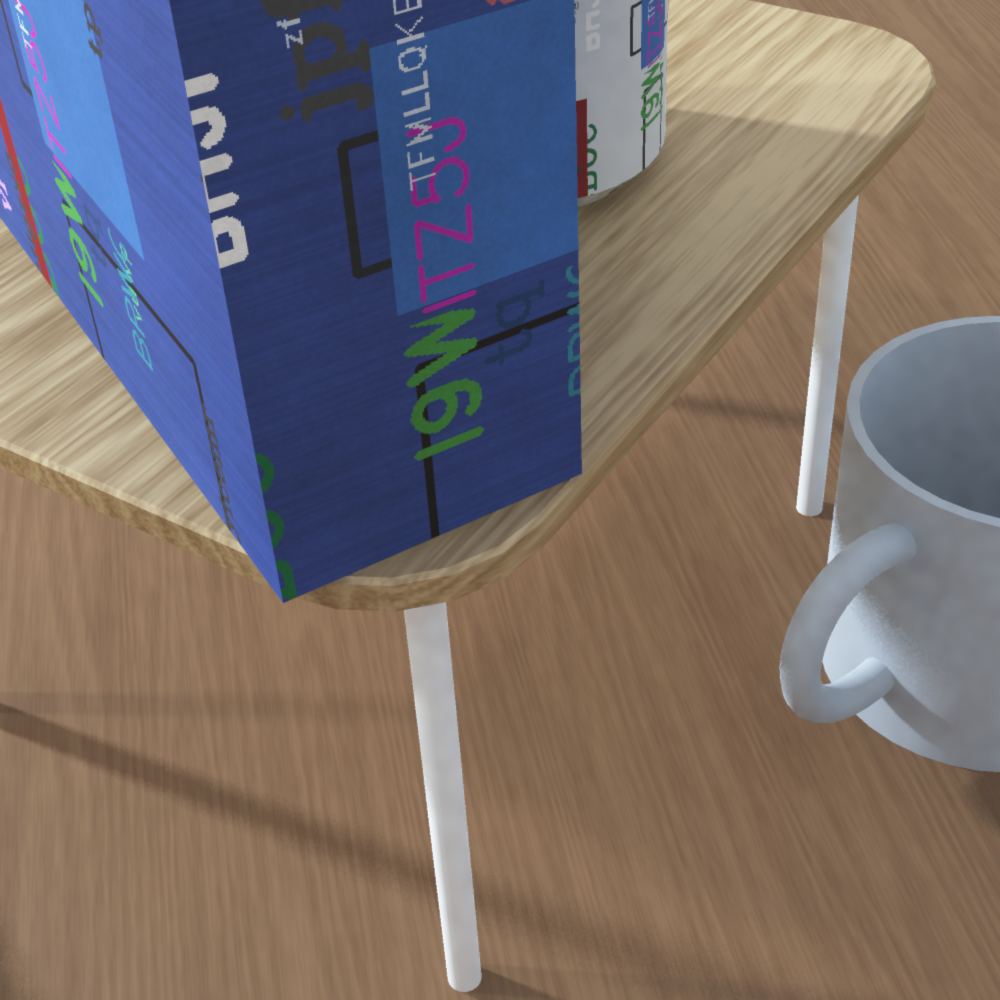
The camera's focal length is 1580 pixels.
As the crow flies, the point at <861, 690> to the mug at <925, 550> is 4.7 cm.
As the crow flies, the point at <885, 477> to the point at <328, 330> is 18.8 cm.
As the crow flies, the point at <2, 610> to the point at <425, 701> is 22.0 cm.
